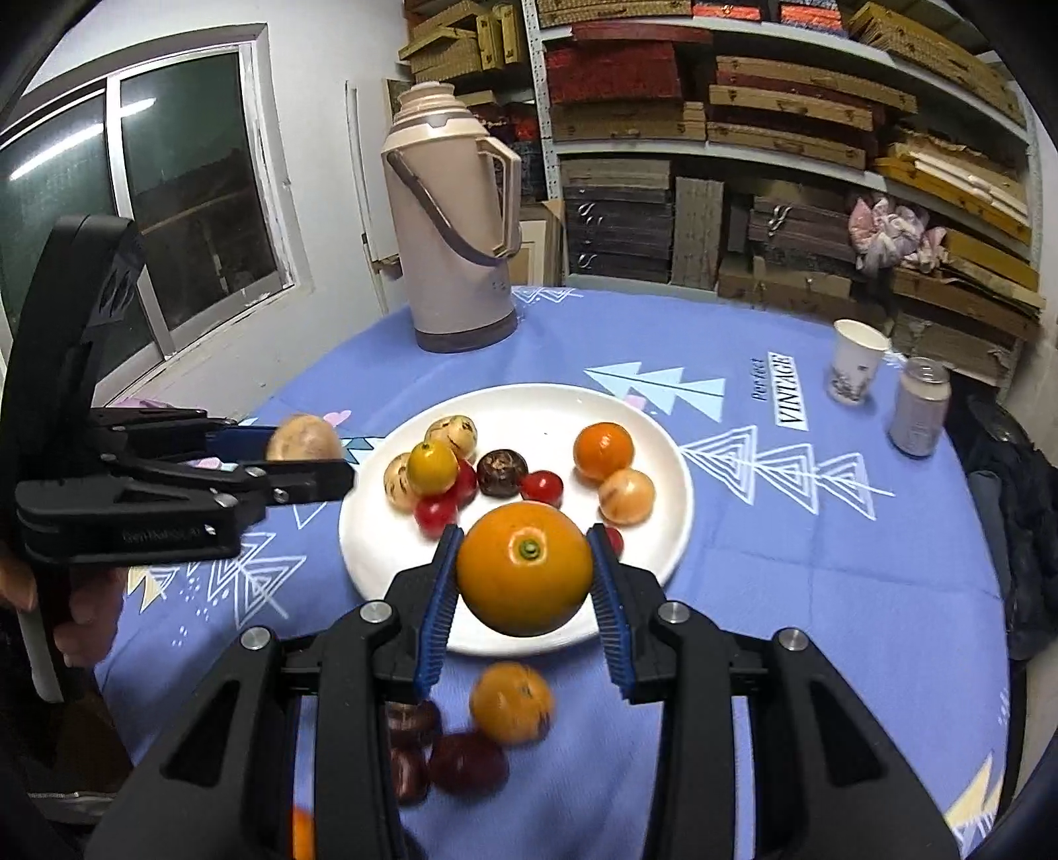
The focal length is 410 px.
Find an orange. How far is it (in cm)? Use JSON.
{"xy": [525, 567], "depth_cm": 9.6}
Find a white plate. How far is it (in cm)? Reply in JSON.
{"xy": [535, 411], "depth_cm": 38.4}
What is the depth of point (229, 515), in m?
0.093
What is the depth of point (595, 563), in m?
0.104
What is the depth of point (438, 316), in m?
0.535
